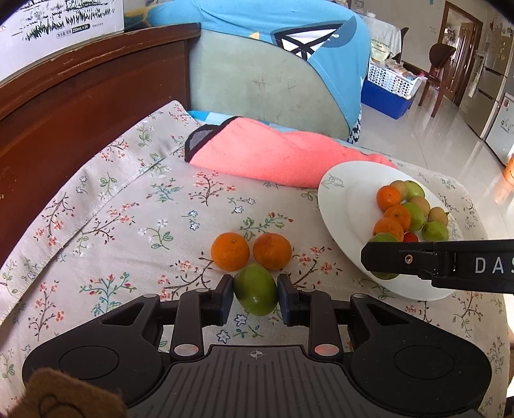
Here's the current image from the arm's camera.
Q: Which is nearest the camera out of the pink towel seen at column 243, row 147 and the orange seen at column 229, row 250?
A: orange
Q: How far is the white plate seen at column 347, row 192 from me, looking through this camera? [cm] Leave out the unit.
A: 26.3
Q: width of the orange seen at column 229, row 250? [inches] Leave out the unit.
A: 1.2
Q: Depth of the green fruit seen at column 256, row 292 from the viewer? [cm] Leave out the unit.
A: 13.3
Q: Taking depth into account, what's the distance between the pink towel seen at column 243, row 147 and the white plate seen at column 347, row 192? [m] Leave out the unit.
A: 0.134
